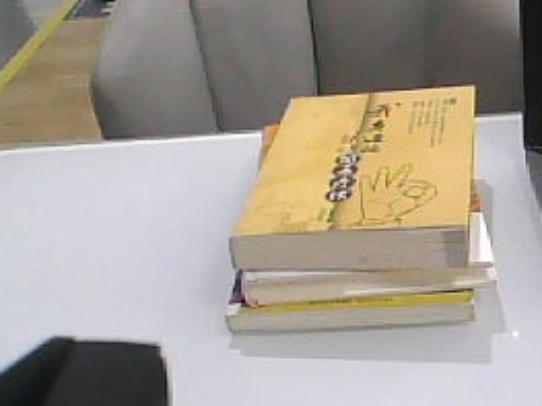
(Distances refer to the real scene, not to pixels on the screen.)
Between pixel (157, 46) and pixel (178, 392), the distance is 55.4 cm.
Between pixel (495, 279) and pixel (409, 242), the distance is 6.3 cm.
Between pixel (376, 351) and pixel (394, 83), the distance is 60.4 cm.
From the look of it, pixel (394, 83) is 115.7 cm from the camera.
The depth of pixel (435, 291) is 61.6 cm.
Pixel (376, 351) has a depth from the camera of 60.3 cm.
